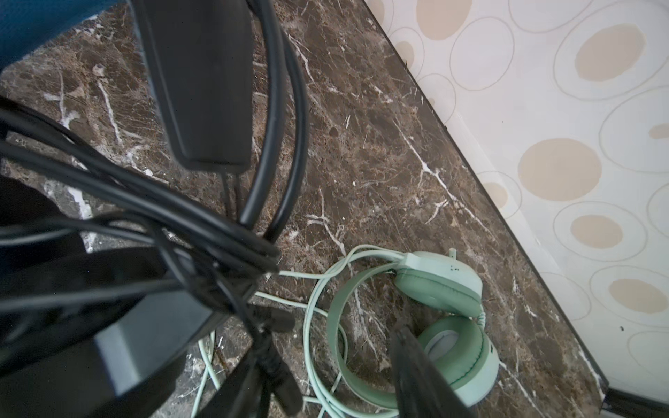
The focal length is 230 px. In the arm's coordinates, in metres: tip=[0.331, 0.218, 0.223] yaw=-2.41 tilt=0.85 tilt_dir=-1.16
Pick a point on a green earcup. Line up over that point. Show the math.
Green earcup: at (458, 364)
Spot straight below the gripper: (273, 307)
Gap right in the picture ~ 0.181 m
Gap up in the picture ~ -0.051 m
Picture right, in the arm's axes = (cos(yaw), sin(yaw)) = (cos(-2.41), sin(-2.41)) = (-0.744, -0.668)
Picture up, in the arm's axes = (-sin(yaw), cos(yaw)) = (0.668, -0.744)
Move = gap right * picture right + gap up * picture up = 0.181 * (-0.744, -0.668) + (-0.051) * (0.668, -0.744) = (-0.169, -0.083) m
New position = tip + move = (0.331, 0.218) + (-0.169, -0.083) = (0.162, 0.135) m
Distance to move = sqrt((-0.169)**2 + (-0.083)**2) = 0.188 m
Lined up before the move (within 0.02 m)? 0.188 >= 0.02, so no
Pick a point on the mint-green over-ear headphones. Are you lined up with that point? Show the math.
Mint-green over-ear headphones: at (435, 279)
Spot straight below the gripper: (273, 307)
Gap right in the picture ~ 0.169 m
Gap up in the picture ~ 0.028 m
Picture right, in the arm's axes = (cos(yaw), sin(yaw)) = (cos(-2.41), sin(-2.41)) = (-0.744, -0.668)
Picture up, in the arm's axes = (-sin(yaw), cos(yaw)) = (0.668, -0.744)
Move = gap right * picture right + gap up * picture up = 0.169 * (-0.744, -0.668) + 0.028 * (0.668, -0.744) = (-0.107, -0.134) m
New position = tip + move = (0.331, 0.218) + (-0.107, -0.134) = (0.224, 0.084) m
Distance to move = sqrt((-0.107)**2 + (-0.134)**2) = 0.171 m
Lined up (within 0.02 m)? 0.171 >= 0.02, so no
